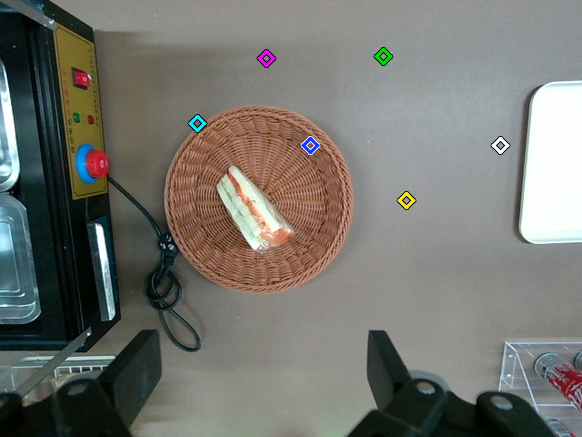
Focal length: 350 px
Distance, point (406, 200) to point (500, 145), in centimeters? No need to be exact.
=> 18 cm.
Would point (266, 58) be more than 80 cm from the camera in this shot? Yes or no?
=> No.
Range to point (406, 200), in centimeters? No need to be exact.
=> 60 cm.
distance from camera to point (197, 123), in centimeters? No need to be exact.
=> 58 cm.
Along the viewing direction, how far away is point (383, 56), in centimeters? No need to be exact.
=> 56 cm.
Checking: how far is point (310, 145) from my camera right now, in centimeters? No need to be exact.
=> 55 cm.
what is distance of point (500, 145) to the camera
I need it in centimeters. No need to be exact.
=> 58 cm.
